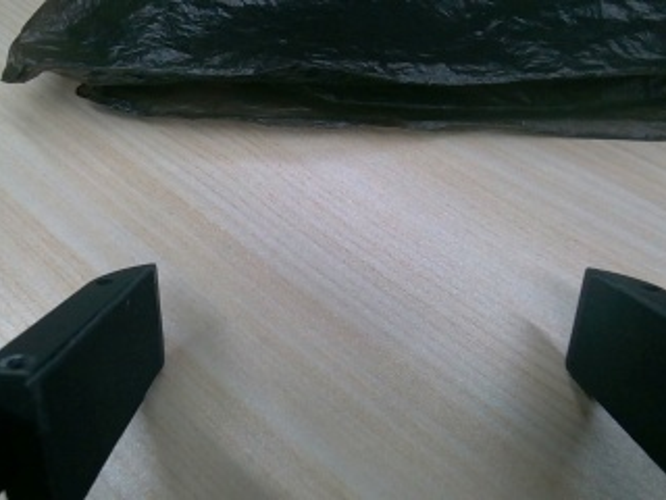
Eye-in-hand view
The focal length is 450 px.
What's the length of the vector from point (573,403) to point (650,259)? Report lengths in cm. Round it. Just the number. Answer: 5
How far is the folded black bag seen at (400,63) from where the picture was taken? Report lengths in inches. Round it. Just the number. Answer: 6
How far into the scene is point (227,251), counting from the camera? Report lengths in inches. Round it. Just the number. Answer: 5
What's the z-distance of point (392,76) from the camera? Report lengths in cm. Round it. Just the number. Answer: 14
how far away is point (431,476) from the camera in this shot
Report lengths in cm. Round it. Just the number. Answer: 10
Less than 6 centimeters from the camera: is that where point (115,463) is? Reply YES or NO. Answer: NO
